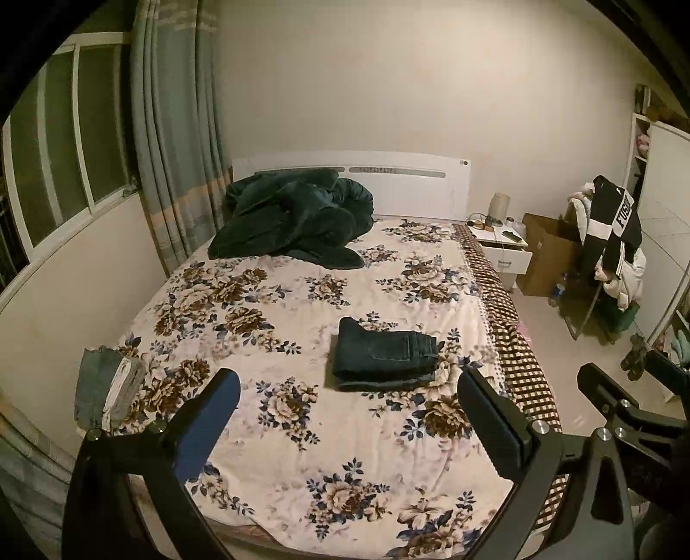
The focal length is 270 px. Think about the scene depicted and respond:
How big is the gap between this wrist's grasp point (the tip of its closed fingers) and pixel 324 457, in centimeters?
61.3

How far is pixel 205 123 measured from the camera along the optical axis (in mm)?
1453

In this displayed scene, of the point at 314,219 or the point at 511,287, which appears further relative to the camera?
the point at 511,287

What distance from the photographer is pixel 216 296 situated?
110.6cm

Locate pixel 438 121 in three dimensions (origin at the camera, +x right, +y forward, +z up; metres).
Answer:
(0.661, 1.573, 1.238)

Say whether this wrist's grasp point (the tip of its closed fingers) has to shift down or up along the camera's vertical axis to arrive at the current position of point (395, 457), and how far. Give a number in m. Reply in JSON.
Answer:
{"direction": "down", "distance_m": 0.397}

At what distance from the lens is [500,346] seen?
0.838 m

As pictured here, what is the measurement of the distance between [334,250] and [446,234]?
805mm

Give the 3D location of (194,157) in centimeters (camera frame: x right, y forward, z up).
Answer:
(-109.5, 148.4, 95.1)

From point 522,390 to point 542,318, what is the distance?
55.35 inches

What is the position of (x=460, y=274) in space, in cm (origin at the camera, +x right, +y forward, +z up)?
(56.1, 124.2, 8.3)

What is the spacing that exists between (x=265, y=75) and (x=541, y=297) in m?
2.912

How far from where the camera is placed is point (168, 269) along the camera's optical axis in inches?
56.46

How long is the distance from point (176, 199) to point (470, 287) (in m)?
1.769

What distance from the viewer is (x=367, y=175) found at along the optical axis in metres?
1.821

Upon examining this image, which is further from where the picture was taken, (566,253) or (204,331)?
(566,253)

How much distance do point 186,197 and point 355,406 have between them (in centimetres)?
168.9

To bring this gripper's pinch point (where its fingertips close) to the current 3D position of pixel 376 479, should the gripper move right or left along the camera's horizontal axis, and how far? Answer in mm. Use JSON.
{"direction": "right", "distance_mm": 71}

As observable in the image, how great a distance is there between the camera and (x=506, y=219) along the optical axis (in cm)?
191.5

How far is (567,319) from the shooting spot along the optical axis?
1632mm

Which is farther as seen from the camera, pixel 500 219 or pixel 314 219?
pixel 500 219

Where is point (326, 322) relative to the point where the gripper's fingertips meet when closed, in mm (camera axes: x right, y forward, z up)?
(-83, 858, -82)

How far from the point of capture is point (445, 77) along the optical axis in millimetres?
1354

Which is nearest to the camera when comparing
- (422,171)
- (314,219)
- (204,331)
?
(204,331)

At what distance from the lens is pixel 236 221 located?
1395mm

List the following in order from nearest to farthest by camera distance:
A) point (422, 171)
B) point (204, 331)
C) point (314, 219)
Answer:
point (204, 331), point (314, 219), point (422, 171)

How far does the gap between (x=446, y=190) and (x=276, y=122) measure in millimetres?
1400
